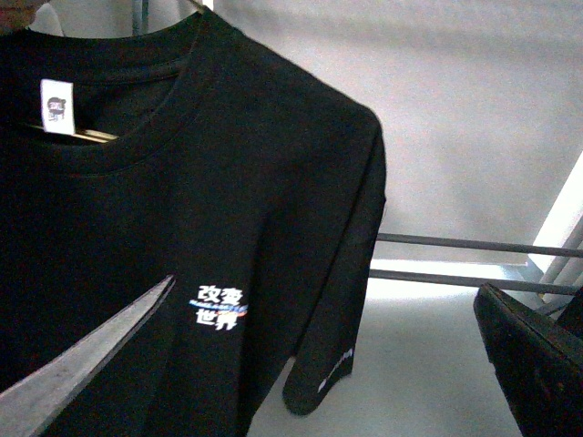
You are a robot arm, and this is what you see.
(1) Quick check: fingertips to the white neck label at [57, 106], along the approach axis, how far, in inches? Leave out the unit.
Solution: 6.2
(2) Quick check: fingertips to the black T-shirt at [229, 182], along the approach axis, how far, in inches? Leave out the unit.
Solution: 6.0
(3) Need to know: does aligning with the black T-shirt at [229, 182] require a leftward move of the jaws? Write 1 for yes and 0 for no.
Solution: 1
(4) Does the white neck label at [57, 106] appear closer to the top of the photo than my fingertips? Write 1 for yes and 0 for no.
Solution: 1
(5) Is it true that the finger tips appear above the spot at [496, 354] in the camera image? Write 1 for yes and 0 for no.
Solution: 1
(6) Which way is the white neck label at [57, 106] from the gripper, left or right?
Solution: left
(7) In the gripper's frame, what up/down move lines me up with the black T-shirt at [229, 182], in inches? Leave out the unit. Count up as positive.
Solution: -1.3
